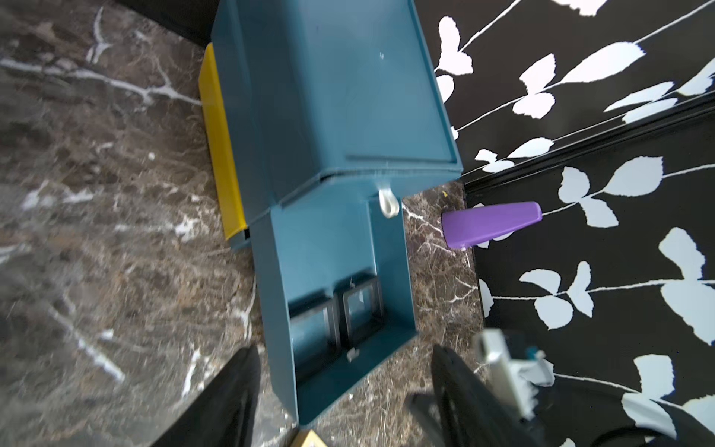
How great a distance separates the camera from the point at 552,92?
48.2 cm

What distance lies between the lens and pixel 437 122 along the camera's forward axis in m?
0.256

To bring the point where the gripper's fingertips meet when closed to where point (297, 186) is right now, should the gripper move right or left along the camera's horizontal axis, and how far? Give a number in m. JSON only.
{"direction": "left", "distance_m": 0.036}

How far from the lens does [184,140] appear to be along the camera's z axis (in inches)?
12.17

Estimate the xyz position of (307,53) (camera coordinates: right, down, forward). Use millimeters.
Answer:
(-28, -98, 160)

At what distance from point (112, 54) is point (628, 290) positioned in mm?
967

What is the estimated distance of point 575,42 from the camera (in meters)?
0.387

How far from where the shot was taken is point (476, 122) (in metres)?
0.560

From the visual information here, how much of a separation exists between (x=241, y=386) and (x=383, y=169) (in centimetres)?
14.7

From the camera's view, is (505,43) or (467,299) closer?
(505,43)

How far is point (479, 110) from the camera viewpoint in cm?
52.4

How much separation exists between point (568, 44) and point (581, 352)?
24.18 inches

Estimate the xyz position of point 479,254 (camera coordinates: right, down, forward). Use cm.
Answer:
(40.7, 11.2, 79.5)

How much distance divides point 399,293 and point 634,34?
20.08 inches

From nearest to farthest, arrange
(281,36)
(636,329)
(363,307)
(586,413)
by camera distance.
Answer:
(281,36)
(363,307)
(636,329)
(586,413)

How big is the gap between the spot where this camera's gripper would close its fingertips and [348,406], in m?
0.339

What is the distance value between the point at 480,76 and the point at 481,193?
45.1cm

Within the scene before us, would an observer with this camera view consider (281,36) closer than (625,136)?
Yes

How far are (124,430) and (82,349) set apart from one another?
77 mm

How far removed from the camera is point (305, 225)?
0.983ft

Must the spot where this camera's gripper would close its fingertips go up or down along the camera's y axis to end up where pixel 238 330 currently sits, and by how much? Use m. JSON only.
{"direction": "down", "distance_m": 0.076}

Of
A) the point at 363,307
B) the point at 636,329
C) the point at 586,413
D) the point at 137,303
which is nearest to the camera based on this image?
the point at 137,303

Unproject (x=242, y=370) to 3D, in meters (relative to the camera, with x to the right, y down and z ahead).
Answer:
(-0.032, 0.042, 0.073)

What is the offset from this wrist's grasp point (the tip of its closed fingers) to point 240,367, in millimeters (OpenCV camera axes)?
(-32, -9, -22)

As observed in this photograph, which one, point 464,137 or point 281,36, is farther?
point 464,137

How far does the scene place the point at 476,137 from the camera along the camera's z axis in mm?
610

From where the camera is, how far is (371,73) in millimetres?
201
